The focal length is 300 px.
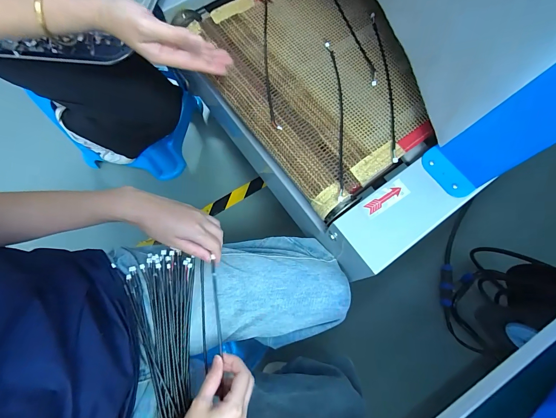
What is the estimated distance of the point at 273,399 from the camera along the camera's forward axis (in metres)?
0.44

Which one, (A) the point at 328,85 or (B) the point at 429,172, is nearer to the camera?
(B) the point at 429,172

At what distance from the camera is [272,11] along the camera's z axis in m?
0.51

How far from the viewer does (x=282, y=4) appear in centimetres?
52.3

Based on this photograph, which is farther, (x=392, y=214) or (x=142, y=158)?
(x=142, y=158)

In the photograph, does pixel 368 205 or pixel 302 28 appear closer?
pixel 368 205

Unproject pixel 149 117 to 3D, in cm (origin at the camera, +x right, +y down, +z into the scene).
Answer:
(-26.5, -18.7, 61.6)

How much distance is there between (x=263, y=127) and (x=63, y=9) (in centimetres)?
27.7

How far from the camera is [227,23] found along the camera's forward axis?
19.96 inches

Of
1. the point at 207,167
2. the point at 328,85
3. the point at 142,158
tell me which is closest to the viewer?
the point at 328,85

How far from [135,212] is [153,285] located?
0.12 m

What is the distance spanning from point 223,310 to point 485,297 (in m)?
0.84

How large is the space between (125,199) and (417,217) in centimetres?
37.6

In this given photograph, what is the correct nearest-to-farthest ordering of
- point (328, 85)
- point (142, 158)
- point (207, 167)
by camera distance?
point (328, 85) → point (142, 158) → point (207, 167)

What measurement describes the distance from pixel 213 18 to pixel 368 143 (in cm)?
34.0

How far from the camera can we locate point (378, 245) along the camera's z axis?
1.274 ft

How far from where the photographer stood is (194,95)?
1.03 metres

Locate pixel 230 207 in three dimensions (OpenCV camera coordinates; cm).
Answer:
(-16.3, -0.5, 102.7)

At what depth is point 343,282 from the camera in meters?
0.45

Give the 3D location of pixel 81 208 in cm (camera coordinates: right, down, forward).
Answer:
(-22.8, 0.0, 34.8)

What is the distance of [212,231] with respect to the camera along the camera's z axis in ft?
1.31

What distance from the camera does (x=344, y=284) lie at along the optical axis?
452 millimetres

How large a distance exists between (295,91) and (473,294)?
864 millimetres
